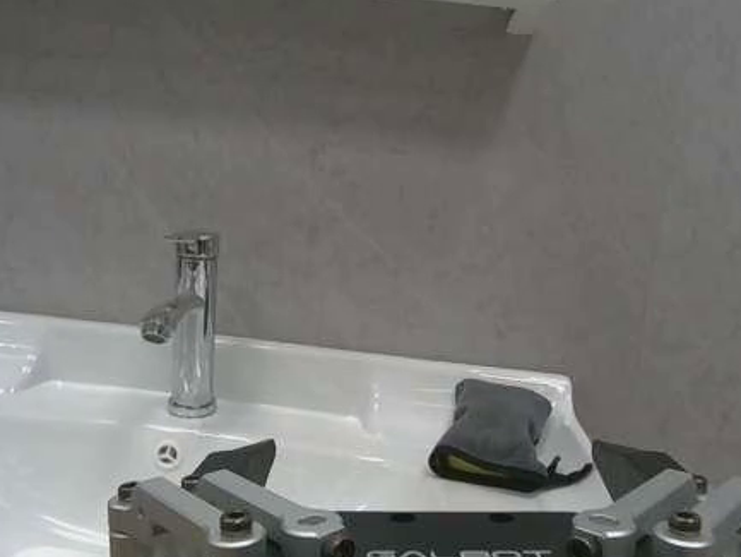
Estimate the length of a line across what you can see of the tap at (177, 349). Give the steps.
Actual size ≈ 19.1 cm
Edges: (176, 415), (180, 233)
Size in pixels = √((180 − 176)² + (415 − 233)²) = 182 px
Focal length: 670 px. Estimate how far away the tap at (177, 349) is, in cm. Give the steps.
Distance from the camera = focal length × actual size / size in pixels = 670 × 19.1 / 182 = 70.3 cm
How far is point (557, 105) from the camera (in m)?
0.716
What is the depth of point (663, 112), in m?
0.715
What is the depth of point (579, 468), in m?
0.575
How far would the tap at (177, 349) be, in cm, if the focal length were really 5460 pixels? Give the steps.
Distance from the camera = focal length × actual size / size in pixels = 5460 × 19.1 / 182 = 573.0 cm
